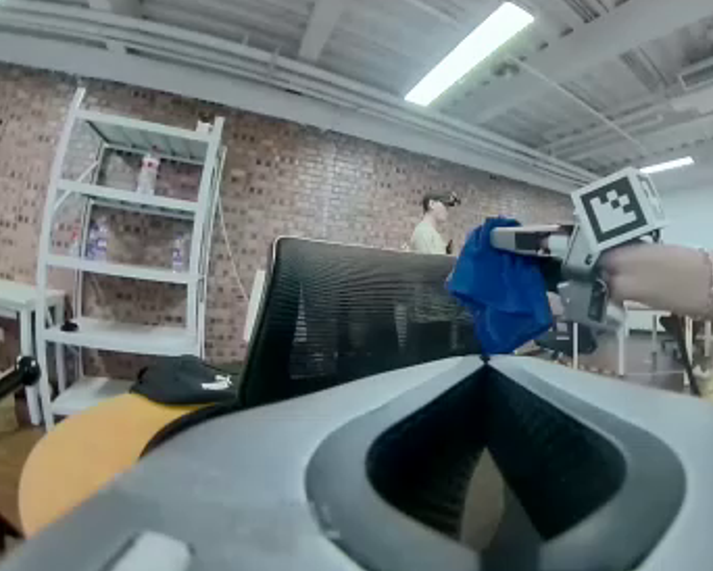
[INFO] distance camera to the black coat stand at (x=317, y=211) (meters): no black coat stand visible
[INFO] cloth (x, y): (x=497, y=280)
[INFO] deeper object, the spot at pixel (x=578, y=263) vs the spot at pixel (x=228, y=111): spot at pixel (x=228, y=111)
